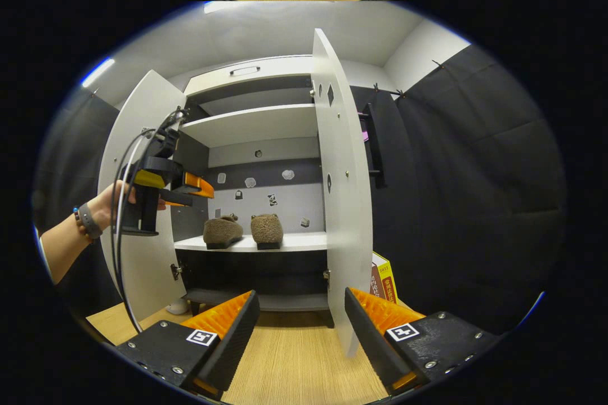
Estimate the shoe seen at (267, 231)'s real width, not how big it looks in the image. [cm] 7.3 cm
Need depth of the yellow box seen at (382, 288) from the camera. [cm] 45.1 cm
